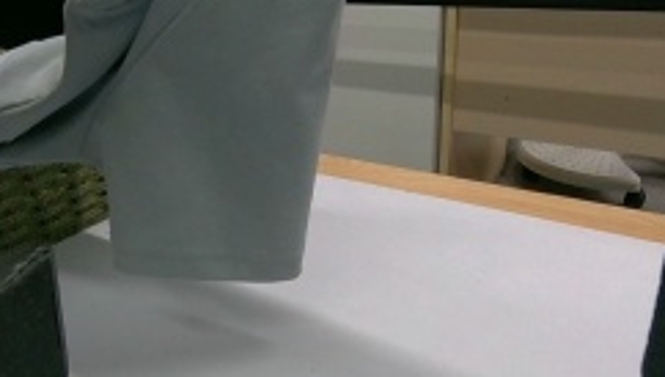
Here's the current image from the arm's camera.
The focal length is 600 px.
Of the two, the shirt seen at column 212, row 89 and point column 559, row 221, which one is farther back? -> point column 559, row 221
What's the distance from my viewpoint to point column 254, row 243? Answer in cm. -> 30.4 centimetres
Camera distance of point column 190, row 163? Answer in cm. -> 29.4 centimetres
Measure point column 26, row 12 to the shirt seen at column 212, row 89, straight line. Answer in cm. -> 138.6 centimetres
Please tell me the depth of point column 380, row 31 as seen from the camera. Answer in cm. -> 154.6 centimetres
